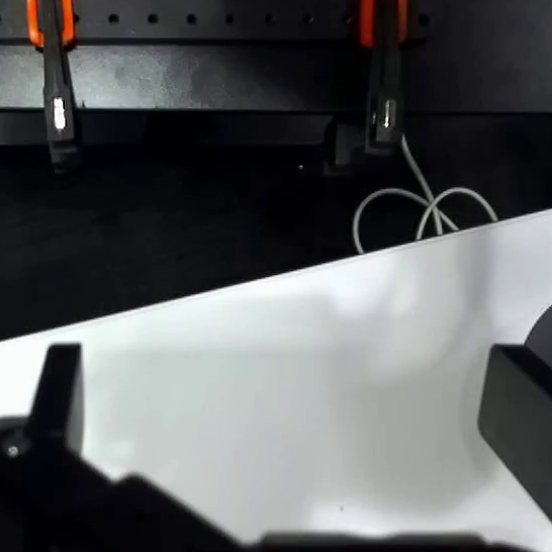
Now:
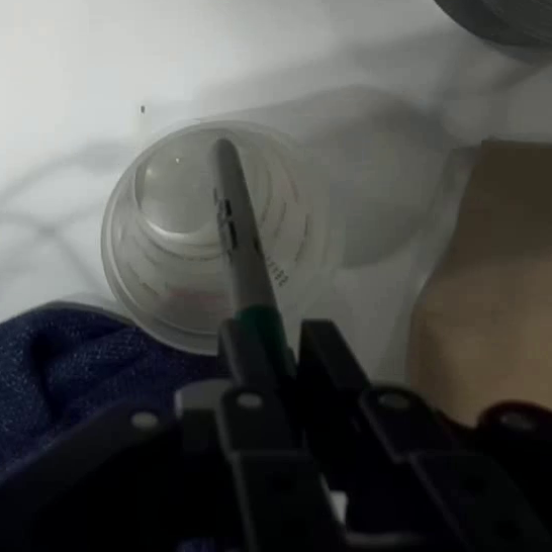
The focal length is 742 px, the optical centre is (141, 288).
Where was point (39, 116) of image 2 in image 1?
[262, 510]
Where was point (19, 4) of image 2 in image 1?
[256, 438]
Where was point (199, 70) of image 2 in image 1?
[373, 484]
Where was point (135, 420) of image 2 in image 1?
on the gripper
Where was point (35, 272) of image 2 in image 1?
out of view
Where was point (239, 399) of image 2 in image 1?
on the gripper
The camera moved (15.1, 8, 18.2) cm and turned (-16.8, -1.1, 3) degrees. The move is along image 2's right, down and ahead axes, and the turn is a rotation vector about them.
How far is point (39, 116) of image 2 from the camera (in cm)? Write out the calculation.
Same point in image 1: (262, 510)
Lens distortion: small
With the camera's turn undone = (262, 510) rotated by (16.8, 1.1, -3) degrees = (277, 280)
Disparity in x = 277 − 39 = 238 px
Pixels from centre = 277 − 141 = 136 px
Depth = (focal length × move right − pixels from centre × move ahead) ÷ disparity = (742 × 15.1 − 136 × 18.2) ÷ 238 = (11204.2 − 2475.2) ÷ 238 = 8729 ÷ 238 = 36.7 cm
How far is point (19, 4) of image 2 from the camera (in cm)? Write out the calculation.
Same point in image 1: (256, 438)
Lens distortion: small
With the camera's turn undone = (256, 438) rotated by (16.8, 1.1, -3) degrees = (271, 212)
Disparity in x = 271 − 19 = 252 px
Pixels from centre = 271 − 141 = 130 px
Depth = (focal length × move right − pixels from centre × move ahead) ÷ disparity = (742 × 15.1 − 130 × 18.2) ÷ 252 = (11204.2 − 2366) ÷ 252 = 8838.2 ÷ 252 = 35.1 cm
